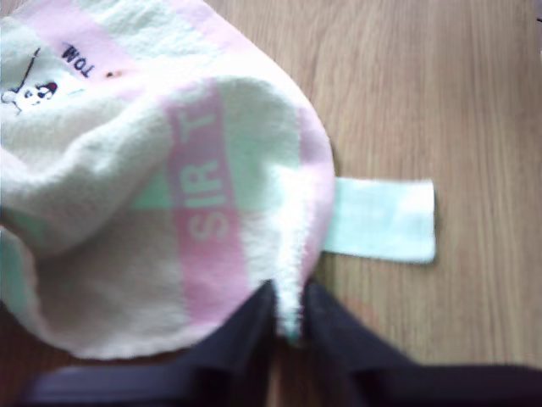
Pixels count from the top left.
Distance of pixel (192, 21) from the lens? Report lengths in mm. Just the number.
169
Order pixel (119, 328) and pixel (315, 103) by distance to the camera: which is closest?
pixel (119, 328)
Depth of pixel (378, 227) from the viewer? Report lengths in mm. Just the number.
140
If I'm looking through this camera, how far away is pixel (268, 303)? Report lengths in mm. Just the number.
111
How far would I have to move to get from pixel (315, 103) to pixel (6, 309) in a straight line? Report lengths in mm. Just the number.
140
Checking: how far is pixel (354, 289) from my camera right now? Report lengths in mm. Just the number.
134
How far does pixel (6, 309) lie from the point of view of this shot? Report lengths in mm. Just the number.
138
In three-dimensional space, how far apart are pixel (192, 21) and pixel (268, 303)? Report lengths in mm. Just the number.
129
